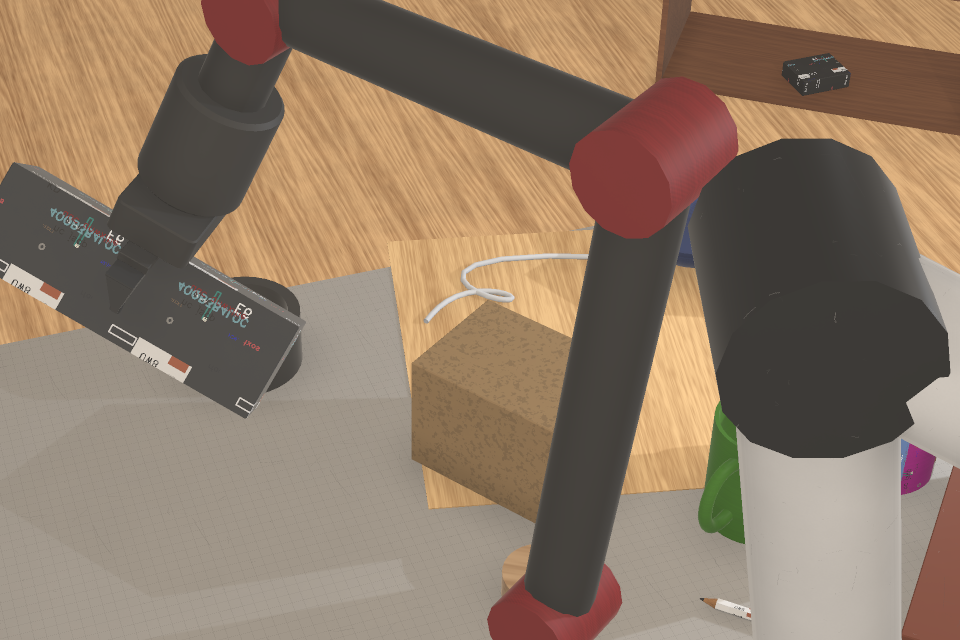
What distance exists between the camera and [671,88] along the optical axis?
879 mm

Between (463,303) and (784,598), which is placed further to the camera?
(463,303)

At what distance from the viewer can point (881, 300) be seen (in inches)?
26.19

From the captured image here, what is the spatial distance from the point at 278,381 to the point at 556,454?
1.582 feet

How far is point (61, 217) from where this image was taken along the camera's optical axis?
1171mm

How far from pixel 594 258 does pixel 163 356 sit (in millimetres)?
376

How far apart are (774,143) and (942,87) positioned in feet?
8.17

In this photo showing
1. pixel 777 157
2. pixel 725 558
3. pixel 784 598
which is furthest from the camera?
pixel 725 558

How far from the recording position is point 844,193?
0.70 m

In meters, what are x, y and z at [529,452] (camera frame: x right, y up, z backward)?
(0.036, -0.095, -1.296)

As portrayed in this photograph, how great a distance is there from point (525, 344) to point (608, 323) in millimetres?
417

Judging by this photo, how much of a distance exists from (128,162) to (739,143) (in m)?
0.99

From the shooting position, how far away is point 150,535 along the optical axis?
4.320ft

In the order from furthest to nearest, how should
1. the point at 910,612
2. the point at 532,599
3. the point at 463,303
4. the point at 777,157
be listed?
1. the point at 463,303
2. the point at 910,612
3. the point at 532,599
4. the point at 777,157

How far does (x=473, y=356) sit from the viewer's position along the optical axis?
133.2cm

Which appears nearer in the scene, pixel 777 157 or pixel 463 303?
pixel 777 157

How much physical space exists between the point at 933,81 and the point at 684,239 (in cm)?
165.9

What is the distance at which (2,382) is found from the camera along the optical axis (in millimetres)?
1447

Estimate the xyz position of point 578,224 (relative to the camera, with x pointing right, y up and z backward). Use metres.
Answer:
(0.152, 0.147, -2.778)

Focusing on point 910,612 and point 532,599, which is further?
point 910,612

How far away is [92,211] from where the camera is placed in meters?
1.17

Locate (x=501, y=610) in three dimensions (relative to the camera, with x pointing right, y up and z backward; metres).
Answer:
(0.013, -0.177, -1.096)

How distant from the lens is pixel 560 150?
2.948 ft
